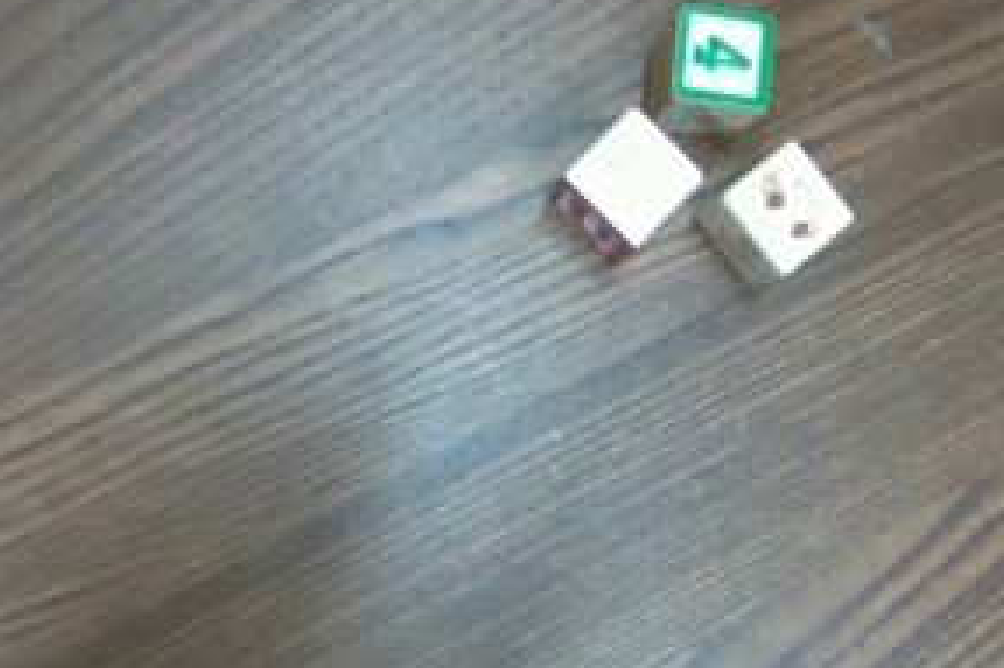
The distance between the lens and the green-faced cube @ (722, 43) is 33.6 cm.
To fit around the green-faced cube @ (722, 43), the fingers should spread 3.5 cm.
